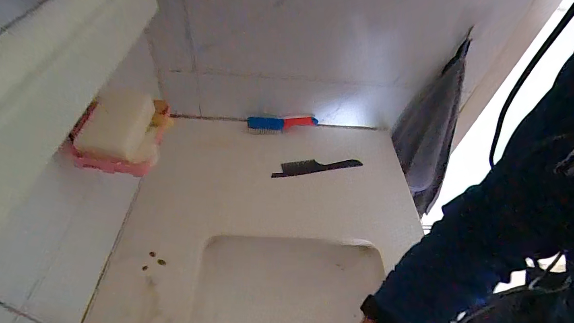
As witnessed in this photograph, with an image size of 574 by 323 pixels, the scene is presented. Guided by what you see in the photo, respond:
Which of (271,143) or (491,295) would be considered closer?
(491,295)

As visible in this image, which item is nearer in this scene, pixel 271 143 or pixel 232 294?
pixel 232 294

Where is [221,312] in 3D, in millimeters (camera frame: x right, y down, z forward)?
(-116, 270, 527)

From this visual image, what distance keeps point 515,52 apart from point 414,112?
21.3cm

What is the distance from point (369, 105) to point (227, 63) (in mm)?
335

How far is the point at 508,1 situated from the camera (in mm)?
507

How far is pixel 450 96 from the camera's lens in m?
0.60

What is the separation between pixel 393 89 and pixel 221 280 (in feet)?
1.74

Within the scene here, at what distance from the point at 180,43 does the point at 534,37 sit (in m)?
0.67

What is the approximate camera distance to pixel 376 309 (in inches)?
13.61

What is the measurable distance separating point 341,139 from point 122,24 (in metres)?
0.50

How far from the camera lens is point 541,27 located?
0.55 m

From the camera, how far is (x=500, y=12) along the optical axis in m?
0.52

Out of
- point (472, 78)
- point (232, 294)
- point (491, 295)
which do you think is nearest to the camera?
point (491, 295)

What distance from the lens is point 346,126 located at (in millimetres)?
718

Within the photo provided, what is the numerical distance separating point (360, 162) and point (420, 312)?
1.161ft

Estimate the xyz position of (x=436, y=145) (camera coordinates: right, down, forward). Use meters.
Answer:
(0.324, -0.035, 0.641)

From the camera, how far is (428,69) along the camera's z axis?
631mm

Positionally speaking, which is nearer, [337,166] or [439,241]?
[439,241]

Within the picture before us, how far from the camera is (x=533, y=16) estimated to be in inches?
20.93

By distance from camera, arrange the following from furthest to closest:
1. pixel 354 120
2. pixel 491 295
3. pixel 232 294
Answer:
1. pixel 354 120
2. pixel 232 294
3. pixel 491 295

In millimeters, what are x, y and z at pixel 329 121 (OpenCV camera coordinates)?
(103, -97, 708)

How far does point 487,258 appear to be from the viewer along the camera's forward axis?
313 millimetres
